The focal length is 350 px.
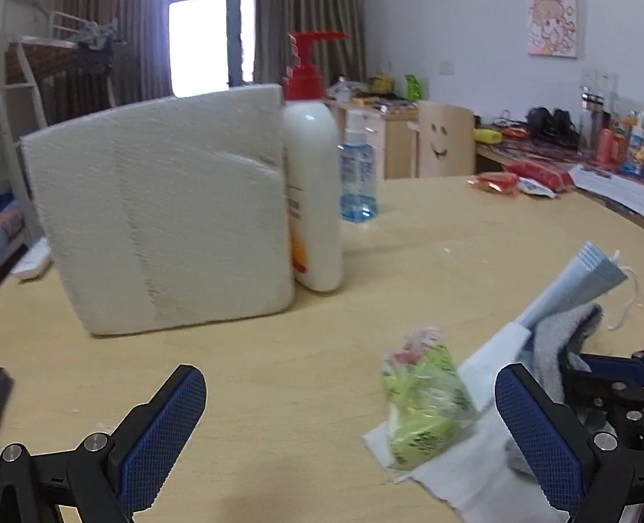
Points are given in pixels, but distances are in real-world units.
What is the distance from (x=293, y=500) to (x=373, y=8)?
360.0 cm

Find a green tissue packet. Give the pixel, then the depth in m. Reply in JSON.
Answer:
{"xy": [424, 398], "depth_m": 0.140}

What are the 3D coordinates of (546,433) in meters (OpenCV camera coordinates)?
(0.056, 0.044, 0.068)

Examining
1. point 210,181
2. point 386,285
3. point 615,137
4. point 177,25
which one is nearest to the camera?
point 210,181

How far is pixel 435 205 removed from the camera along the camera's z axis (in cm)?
44.9

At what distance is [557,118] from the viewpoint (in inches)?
37.67

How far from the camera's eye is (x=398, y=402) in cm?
15.2

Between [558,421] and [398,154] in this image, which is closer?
[558,421]

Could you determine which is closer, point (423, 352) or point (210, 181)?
point (423, 352)

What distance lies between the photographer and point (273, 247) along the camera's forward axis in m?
0.23

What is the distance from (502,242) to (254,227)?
27.2 cm

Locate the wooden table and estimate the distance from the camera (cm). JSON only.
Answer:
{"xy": [290, 353], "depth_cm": 22.3}

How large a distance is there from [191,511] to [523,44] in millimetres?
1780

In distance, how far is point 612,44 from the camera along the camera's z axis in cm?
71.7

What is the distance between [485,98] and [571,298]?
5.776 ft

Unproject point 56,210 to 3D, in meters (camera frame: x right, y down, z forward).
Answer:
(-0.175, -0.033, 0.179)

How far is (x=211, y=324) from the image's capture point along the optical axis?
0.25 metres

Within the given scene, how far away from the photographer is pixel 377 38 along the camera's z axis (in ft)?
9.04

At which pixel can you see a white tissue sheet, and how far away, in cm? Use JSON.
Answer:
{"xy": [484, 484], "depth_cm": 12.8}

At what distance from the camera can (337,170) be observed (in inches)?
9.54
